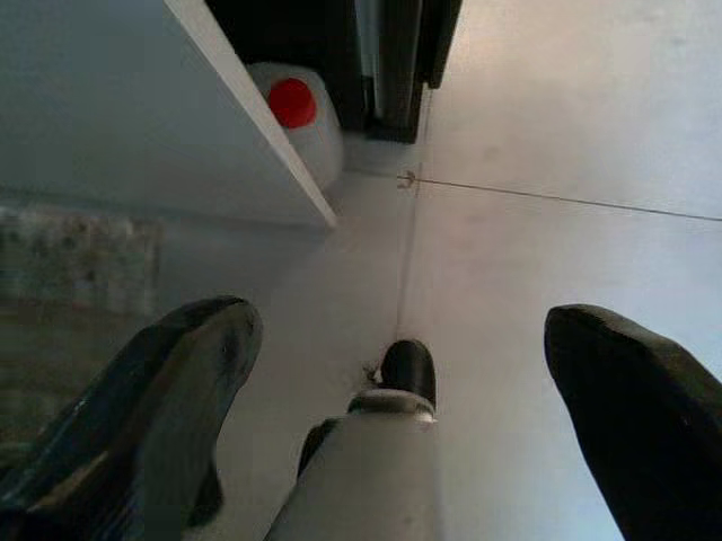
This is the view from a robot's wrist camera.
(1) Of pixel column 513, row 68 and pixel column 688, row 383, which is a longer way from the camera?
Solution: pixel column 513, row 68
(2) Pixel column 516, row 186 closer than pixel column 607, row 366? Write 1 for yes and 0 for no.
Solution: 0
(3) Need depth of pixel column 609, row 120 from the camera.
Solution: 62.4 centimetres
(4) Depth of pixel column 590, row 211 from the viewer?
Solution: 61.9 centimetres
